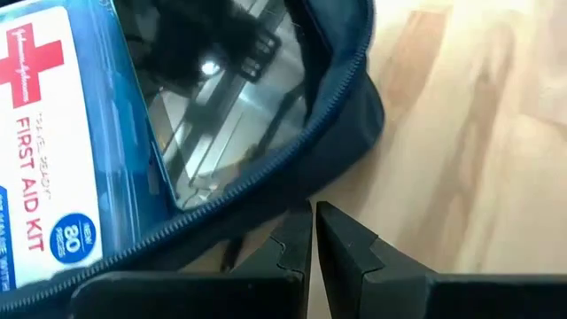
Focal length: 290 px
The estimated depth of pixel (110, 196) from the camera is 0.136 meters.
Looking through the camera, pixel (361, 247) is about 0.068 meters away.
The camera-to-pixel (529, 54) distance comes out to 0.190 meters.
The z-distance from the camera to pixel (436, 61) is 0.201 meters.
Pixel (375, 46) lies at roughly 0.217 meters from the camera.
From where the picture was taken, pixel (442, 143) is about 0.179 meters away.
